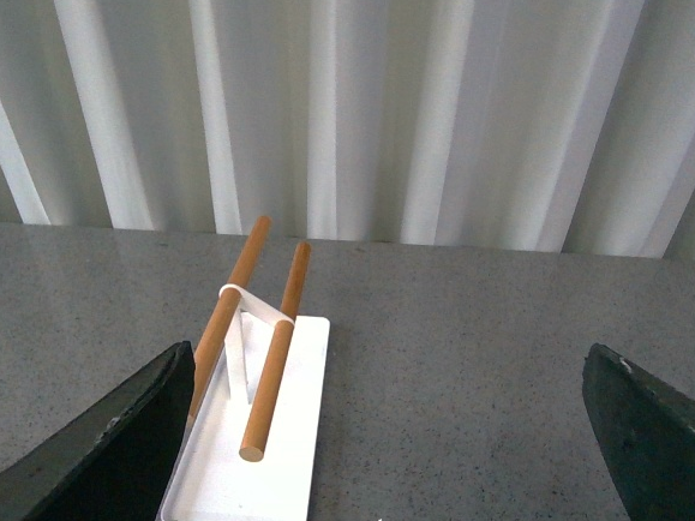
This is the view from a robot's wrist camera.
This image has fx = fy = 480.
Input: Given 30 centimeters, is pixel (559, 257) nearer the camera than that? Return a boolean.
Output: false
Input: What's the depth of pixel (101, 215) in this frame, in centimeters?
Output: 75.1 centimeters
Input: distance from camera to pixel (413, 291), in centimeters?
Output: 62.1 centimeters
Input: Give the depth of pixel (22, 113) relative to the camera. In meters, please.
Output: 0.631 meters
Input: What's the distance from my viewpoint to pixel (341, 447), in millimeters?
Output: 409 millimeters
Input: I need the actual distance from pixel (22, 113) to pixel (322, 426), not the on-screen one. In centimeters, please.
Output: 57.7 centimeters
